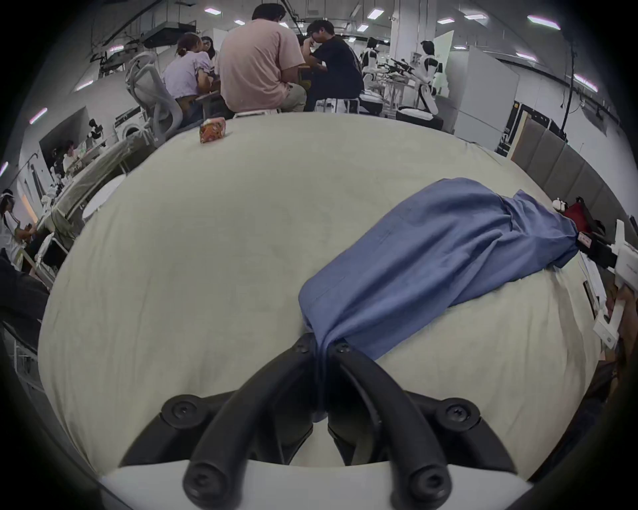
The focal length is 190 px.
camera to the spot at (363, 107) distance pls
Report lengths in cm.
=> about 258.0 cm
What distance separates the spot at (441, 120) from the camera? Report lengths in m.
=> about 1.880 m
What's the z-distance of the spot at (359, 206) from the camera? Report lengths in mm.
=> about 265 mm
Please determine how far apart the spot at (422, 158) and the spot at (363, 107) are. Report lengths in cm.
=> about 322.4 cm
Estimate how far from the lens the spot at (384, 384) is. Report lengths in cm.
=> about 6.3 cm
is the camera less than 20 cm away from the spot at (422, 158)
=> no
